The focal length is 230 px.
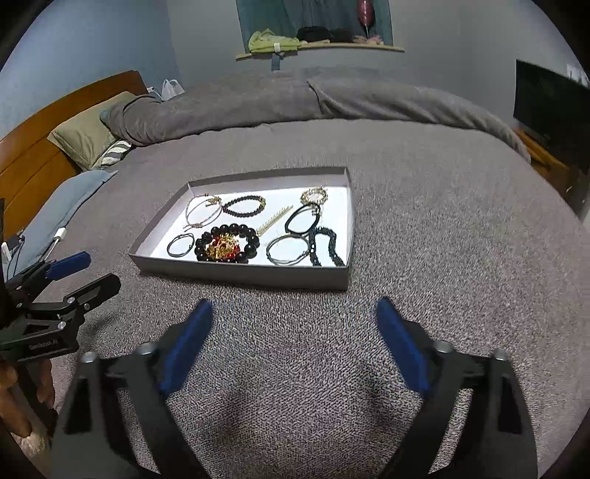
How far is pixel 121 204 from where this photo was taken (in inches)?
18.33

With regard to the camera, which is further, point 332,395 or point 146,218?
point 146,218

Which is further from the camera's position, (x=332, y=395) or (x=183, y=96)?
(x=183, y=96)

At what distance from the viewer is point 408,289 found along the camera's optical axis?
0.195 meters

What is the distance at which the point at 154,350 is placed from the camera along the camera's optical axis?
0.065m

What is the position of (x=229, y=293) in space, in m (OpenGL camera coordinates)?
(-0.068, -0.055, -0.233)

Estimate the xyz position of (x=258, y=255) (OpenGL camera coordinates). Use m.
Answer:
(-0.040, -0.016, -0.266)

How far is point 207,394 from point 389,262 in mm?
218

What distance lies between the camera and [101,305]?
9.33 inches

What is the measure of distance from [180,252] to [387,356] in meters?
0.285

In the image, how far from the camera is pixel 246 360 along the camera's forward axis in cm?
17.4

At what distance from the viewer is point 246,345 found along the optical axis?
18.7 cm

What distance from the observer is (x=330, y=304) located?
0.201 metres

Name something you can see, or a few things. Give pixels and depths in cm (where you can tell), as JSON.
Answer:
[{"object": "wooden headboard", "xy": [44, 147]}, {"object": "dark braided bracelet", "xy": [326, 245]}, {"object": "big black bead bracelet", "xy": [226, 244]}, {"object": "grey tray", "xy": [240, 273], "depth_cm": 22.1}]

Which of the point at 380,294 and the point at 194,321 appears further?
the point at 380,294

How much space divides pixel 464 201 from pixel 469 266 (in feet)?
0.457

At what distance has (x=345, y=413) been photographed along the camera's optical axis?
5.00 inches

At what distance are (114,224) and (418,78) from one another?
2545 millimetres
